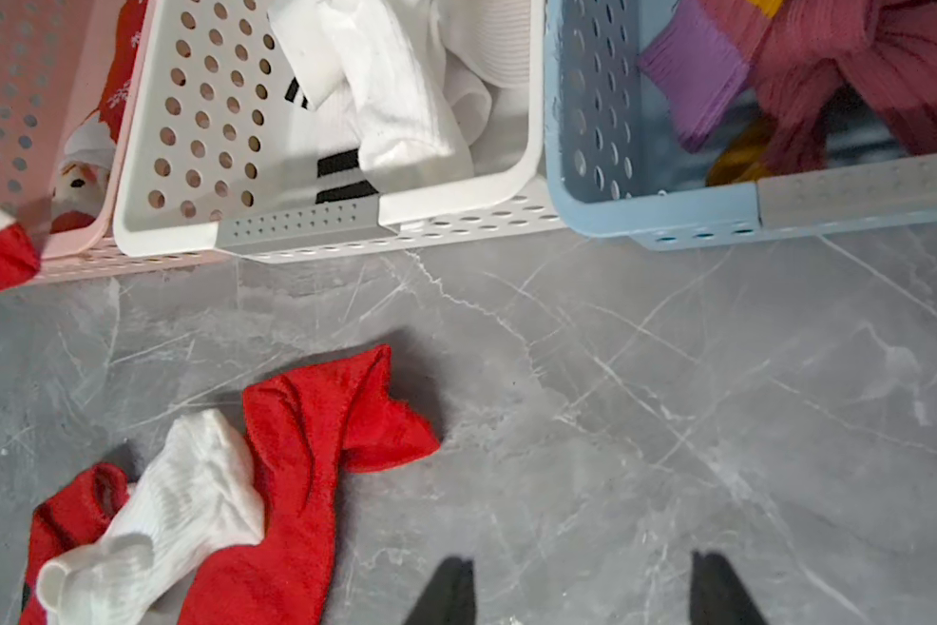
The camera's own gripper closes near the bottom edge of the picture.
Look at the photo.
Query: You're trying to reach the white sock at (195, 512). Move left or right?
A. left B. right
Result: A
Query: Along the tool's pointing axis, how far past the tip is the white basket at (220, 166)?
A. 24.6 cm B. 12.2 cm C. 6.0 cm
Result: A
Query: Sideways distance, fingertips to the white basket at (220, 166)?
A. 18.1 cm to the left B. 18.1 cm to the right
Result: A
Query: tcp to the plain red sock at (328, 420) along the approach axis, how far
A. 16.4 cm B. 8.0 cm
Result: A
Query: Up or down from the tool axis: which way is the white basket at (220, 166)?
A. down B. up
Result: A
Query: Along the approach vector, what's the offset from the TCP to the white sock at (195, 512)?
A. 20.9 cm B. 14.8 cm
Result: B
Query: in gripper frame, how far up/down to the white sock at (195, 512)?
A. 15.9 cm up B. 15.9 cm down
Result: B
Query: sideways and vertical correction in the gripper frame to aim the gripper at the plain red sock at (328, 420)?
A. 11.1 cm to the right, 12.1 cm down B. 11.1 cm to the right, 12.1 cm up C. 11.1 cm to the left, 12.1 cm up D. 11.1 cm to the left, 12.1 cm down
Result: D
